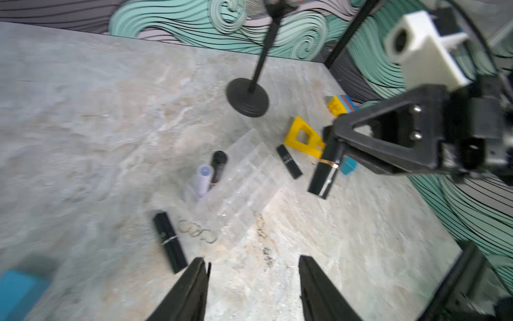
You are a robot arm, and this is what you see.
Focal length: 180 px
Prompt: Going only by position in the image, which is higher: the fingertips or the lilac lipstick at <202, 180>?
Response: The lilac lipstick at <202, 180>

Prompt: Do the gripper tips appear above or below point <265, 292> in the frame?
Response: Above

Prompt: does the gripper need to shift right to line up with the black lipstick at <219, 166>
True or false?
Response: False

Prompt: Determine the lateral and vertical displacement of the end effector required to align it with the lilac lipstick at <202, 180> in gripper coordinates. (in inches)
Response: Left by 2.3 in, down by 0.9 in

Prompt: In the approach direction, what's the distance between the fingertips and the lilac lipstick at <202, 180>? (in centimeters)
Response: 11.4 cm

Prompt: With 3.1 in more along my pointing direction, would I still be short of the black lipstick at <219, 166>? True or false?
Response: True

